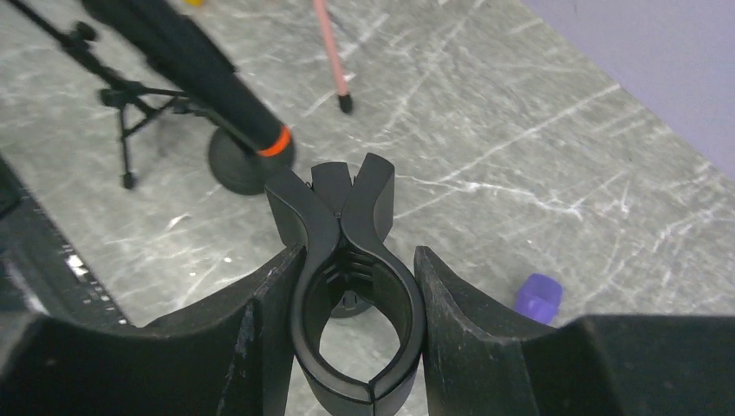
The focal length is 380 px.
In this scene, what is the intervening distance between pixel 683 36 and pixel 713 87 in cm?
7.5

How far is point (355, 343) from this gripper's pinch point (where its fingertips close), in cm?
34.1

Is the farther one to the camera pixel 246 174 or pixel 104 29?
pixel 104 29

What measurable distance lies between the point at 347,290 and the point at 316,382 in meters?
0.044

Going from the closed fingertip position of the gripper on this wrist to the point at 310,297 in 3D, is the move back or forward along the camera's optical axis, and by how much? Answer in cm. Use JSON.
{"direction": "back", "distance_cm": 2.7}

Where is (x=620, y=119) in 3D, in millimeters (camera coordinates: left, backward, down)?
(-352, -533, -124)

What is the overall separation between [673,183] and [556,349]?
0.617m

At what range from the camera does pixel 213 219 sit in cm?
48.6

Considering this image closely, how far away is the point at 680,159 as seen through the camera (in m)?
0.521

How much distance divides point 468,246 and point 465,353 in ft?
1.430

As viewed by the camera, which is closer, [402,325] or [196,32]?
[402,325]

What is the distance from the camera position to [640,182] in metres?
0.512

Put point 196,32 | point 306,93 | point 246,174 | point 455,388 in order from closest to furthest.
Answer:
point 455,388, point 196,32, point 246,174, point 306,93

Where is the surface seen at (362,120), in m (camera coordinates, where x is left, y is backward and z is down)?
(0.016, -0.523, -0.118)

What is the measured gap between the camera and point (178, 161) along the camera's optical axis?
503 mm

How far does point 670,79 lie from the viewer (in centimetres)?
48.8

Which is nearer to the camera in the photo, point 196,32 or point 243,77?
point 196,32

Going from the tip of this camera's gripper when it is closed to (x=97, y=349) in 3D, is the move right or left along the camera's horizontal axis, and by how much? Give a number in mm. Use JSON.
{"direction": "left", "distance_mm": 25}

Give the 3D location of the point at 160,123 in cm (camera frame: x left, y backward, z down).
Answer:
(29.5, -51.5, -11.4)

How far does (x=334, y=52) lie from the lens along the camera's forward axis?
1.525 ft

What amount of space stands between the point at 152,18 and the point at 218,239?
31.7cm

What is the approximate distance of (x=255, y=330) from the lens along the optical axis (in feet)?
0.276

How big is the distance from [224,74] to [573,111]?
47.8 cm

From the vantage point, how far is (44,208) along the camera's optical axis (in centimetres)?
48.5

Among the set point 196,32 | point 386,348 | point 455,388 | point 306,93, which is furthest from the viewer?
point 306,93

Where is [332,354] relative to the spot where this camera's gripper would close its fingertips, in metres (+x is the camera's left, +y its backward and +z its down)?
(0.045, -0.303, 0.159)

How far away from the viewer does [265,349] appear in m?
0.093
